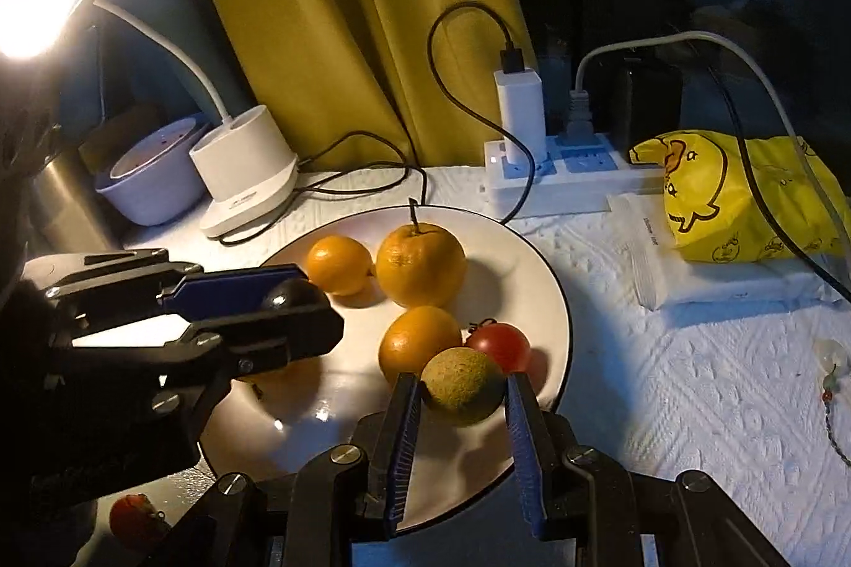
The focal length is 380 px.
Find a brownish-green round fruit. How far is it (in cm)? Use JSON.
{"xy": [465, 385], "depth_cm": 11.4}
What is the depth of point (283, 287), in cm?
12.8
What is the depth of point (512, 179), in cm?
23.5
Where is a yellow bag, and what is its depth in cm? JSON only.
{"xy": [716, 219], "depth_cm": 14.8}
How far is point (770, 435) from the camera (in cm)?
11.5
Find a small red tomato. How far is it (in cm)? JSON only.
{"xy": [499, 340], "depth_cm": 14.3}
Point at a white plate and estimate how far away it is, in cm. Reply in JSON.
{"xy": [310, 409], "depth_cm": 15.9}
